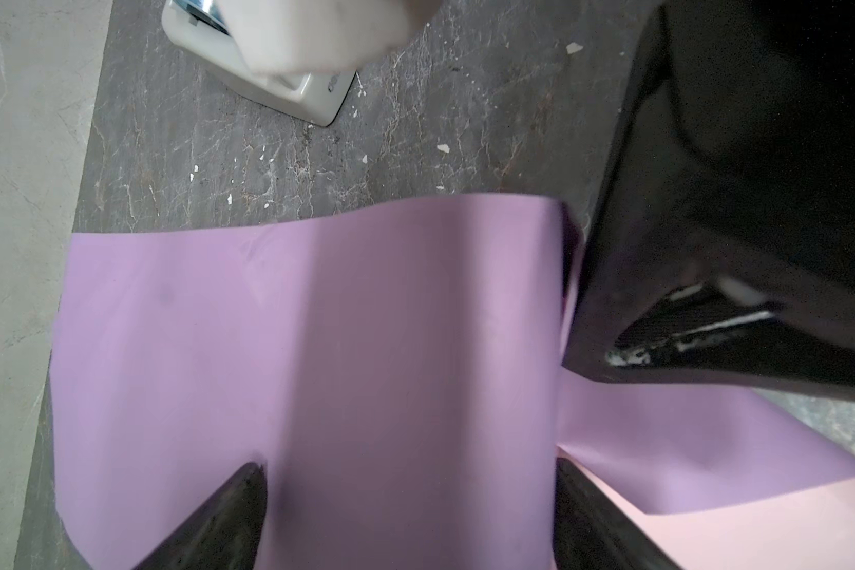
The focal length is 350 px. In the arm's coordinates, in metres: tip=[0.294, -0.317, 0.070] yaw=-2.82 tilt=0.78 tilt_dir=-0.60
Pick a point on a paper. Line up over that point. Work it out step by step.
Paper: pixel (189, 319)
Spot straight below the gripper: (473, 438)
Error right in the picture ≈ -0.066 m
Error up in the picture ≈ 0.044 m
Picture right, in the arm's axes = (cos(yaw), sin(yaw)) = (cos(-2.82), sin(-2.82)) = (-0.949, -0.316)
Picture up, in the arm's axes = (-sin(yaw), cos(yaw)) = (0.316, -0.949)
Move = error right * picture right + error up * picture up = -0.066 * (-0.949, -0.316) + 0.044 * (0.316, -0.949) = (0.077, -0.021) m
New position = tip + move = (0.294, -0.317) + (0.077, -0.021) = (0.371, -0.338) m
Length of the move = sqrt(0.077^2 + (-0.021)^2) = 0.080 m
Lined up before the move (within 0.02 m)? 0.080 >= 0.02, so no
